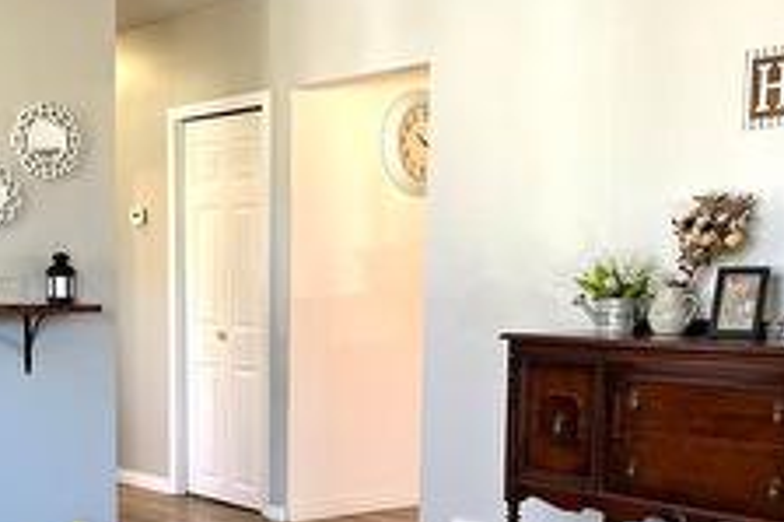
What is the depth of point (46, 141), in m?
5.137
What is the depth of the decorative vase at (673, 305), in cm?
401.6
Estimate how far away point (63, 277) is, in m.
5.113
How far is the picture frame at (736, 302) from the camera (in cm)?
390.9
